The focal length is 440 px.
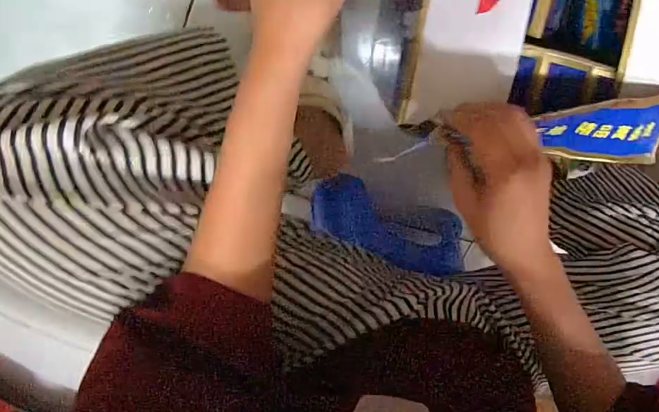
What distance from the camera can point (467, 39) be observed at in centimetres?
33.2

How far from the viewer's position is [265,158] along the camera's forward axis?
0.769ft

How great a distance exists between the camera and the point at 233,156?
23.6 cm

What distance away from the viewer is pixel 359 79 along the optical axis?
543mm

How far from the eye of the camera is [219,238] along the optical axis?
0.250 metres

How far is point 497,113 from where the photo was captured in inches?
10.73

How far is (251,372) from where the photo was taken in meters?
0.310
